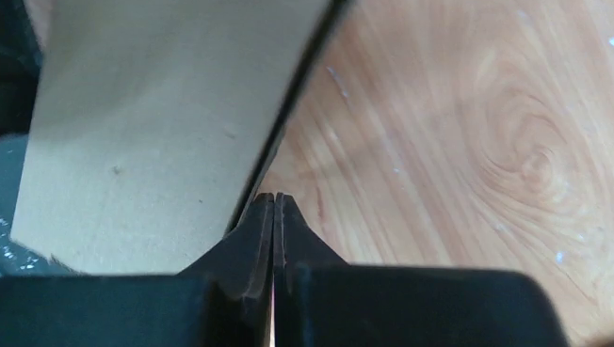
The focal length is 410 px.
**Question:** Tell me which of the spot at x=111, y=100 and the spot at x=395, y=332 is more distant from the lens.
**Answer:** Of the spot at x=111, y=100 and the spot at x=395, y=332, the more distant from the viewpoint is the spot at x=111, y=100.

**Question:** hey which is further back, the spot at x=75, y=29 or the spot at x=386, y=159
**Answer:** Out of the spot at x=75, y=29 and the spot at x=386, y=159, the one further from the camera is the spot at x=386, y=159.

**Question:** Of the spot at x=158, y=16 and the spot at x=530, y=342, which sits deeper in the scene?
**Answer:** Measured from the camera, the farther of the spot at x=158, y=16 and the spot at x=530, y=342 is the spot at x=158, y=16.

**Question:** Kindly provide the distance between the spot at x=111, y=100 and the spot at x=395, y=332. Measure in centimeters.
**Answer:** Measured point to point, the spot at x=111, y=100 and the spot at x=395, y=332 are 11.7 cm apart.

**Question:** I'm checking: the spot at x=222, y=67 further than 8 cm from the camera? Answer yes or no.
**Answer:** yes

